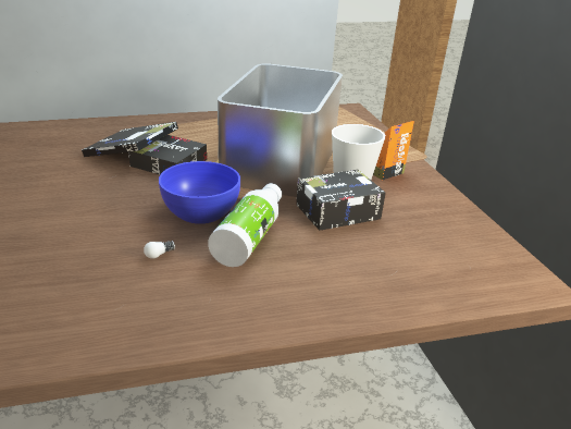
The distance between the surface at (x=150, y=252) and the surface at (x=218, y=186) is 19 cm.
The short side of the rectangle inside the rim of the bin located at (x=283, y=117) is 15 cm.
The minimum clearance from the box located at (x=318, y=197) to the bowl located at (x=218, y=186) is 9 cm.
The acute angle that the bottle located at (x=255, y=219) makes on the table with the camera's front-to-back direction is 17 degrees.
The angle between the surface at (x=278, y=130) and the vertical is 0 degrees.
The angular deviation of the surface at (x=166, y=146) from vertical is 90 degrees.
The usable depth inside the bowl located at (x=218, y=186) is 5 cm.
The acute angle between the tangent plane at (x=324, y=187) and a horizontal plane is 0 degrees.
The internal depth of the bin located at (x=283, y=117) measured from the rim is 13 cm.
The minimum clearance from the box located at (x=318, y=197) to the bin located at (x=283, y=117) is 2 cm.
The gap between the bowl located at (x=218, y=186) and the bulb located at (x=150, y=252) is 5 cm.
